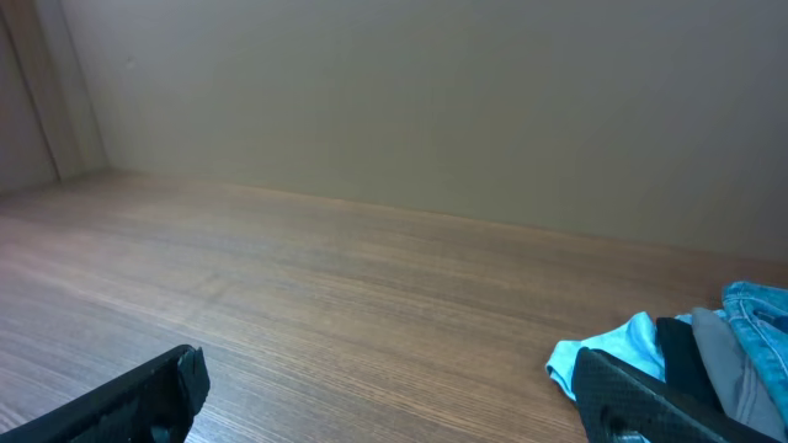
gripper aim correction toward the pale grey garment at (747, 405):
24 cm to the right, 16 cm down
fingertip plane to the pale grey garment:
12 cm
